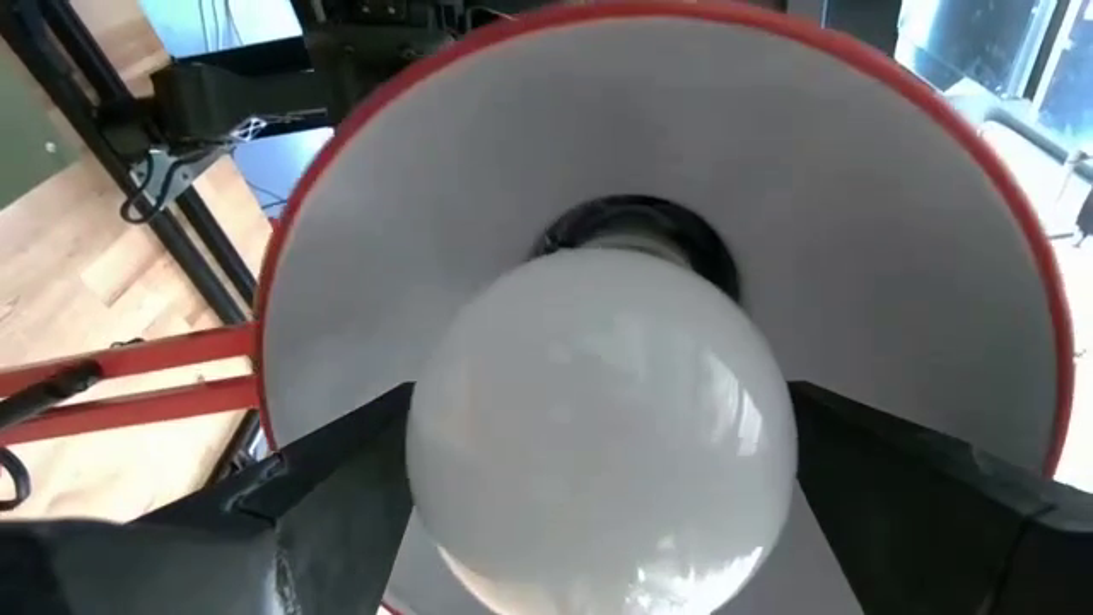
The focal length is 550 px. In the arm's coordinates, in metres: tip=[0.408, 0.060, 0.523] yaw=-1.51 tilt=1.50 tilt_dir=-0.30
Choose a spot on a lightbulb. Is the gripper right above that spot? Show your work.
Lightbulb: pixel (602, 438)
Where the gripper would land: (610, 402)
Error right in the image ≈ -0.025 m
Error up in the image ≈ -0.027 m
Image right, in the arm's axes = (cos(yaw), sin(yaw)) = (cos(-1.51), sin(-1.51)) = (0.061, -0.998)
Image up, in the arm's axes = (-sin(yaw), cos(yaw)) = (0.998, 0.061)
Move = error right * image right + error up * image up = -0.025 * (0.061, -0.998) + (-0.027) * (0.998, 0.061) = (-0.028, 0.023) m
Goal = tip + move = (0.408, 0.060) + (-0.028, 0.023) = (0.380, 0.083) m
Distance to move = sqrt((-0.028)^2 + 0.023^2) = 0.036 m
Lined up (within 0.02 m)? 0.036 >= 0.02, so no
